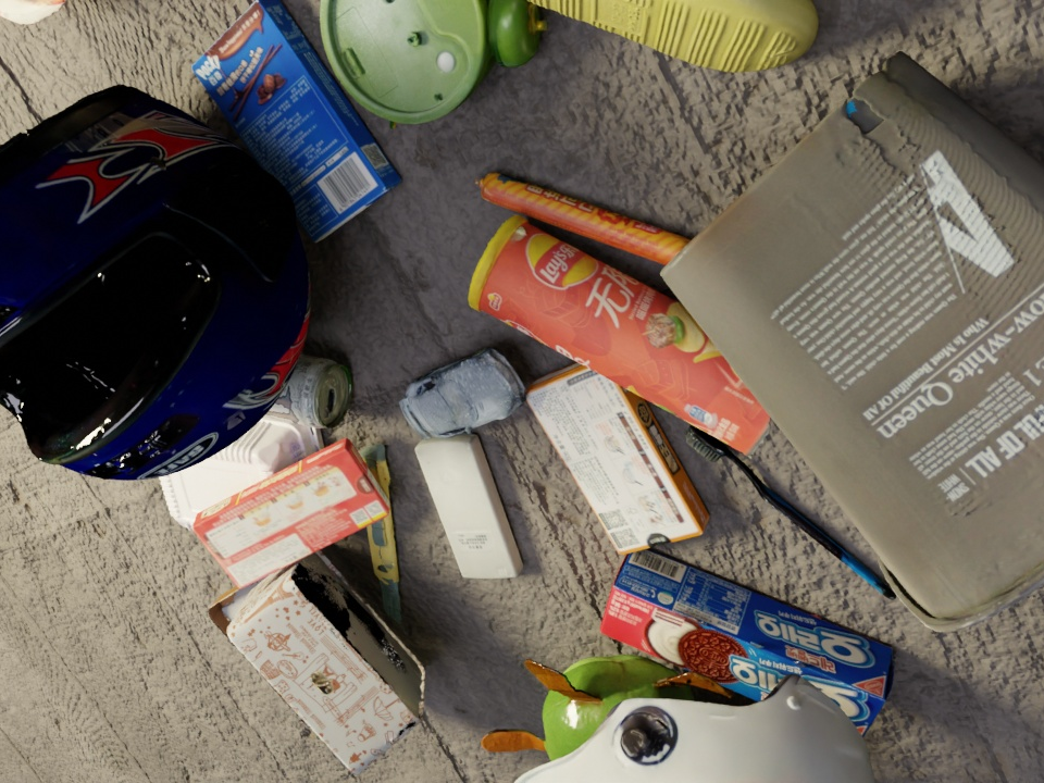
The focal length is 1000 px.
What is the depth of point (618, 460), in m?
0.730
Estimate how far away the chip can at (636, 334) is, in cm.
66.8
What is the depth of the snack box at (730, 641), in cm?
75.2
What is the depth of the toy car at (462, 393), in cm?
76.4
